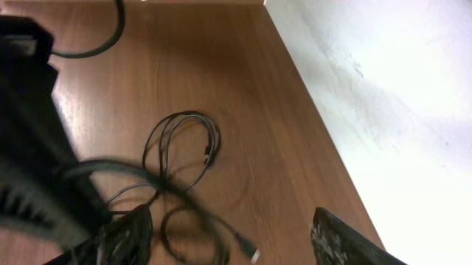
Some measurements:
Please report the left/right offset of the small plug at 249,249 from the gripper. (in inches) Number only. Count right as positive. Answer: 1.1
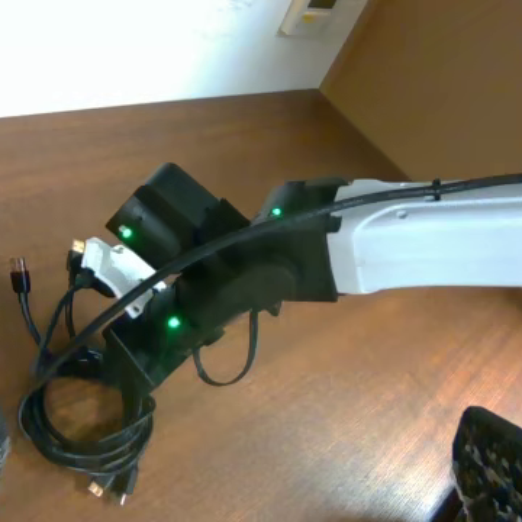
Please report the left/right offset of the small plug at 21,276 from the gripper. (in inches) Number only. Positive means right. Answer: -8.2
